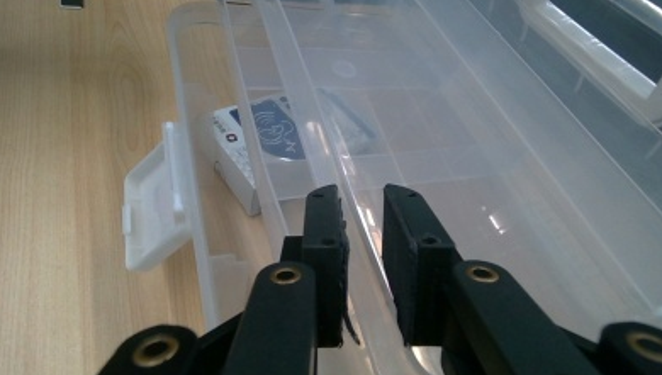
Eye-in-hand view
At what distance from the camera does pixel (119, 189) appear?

0.281 m.

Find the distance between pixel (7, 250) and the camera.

0.233 m.

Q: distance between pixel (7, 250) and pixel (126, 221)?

0.093 m.

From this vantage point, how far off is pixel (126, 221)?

0.213 m.

